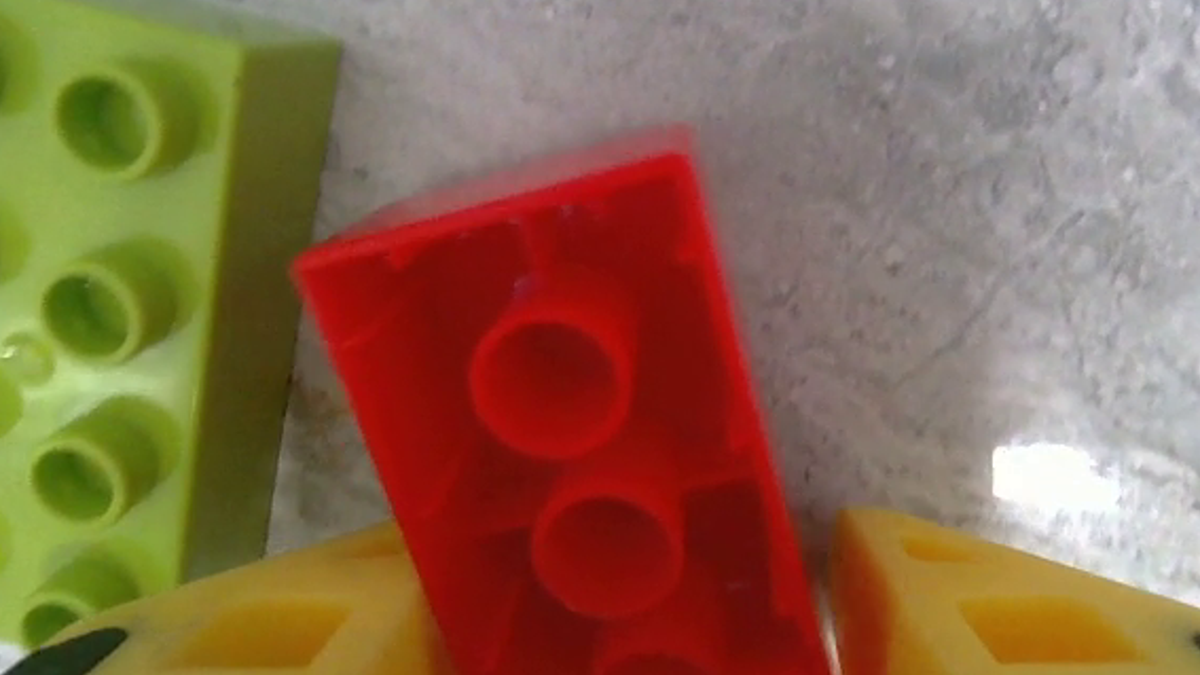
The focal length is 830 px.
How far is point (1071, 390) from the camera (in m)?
0.087
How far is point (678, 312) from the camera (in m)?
0.072
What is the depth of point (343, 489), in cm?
9.6
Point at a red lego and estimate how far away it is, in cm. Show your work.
Pixel: (570, 451)
Edge pixels: (403, 530), (765, 434)
Span in the image = sqrt((765 - 403)^2 + (530 - 434)^2) = 375 px
Physical span: about 3.0 cm
Depth = focal length * physical span / span in the image = 830 * 3.0 / 375 = 6.6 cm
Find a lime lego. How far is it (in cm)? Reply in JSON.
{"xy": [104, 303], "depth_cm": 7.0}
